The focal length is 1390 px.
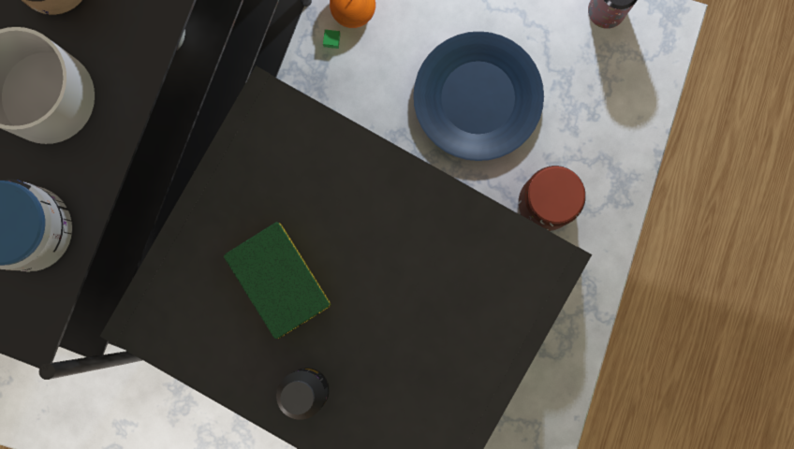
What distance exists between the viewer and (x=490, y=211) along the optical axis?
4.563 ft

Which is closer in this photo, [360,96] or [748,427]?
[360,96]

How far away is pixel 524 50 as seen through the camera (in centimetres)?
190.3

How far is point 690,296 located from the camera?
262.0 cm

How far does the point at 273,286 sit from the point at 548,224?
54.0cm

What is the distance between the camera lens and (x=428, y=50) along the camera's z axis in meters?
1.925

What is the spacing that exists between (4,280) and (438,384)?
430 mm

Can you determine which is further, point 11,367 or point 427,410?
point 11,367

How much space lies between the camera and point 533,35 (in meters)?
1.925

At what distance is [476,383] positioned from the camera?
1381 mm

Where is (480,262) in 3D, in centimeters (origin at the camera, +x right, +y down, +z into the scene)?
(8.4, 3.8, 138.8)

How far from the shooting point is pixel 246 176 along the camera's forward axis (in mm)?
1396

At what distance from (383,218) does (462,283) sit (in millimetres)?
103

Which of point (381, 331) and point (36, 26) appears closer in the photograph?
point (36, 26)

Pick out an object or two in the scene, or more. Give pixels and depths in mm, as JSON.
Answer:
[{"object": "sponge", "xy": [277, 280], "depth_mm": 1362}, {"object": "block", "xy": [331, 38], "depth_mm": 1906}]

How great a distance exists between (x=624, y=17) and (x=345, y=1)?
14.78 inches

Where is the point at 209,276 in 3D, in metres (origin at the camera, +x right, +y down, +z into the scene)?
(-0.188, 0.052, 1.390)

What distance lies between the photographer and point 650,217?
2630 millimetres
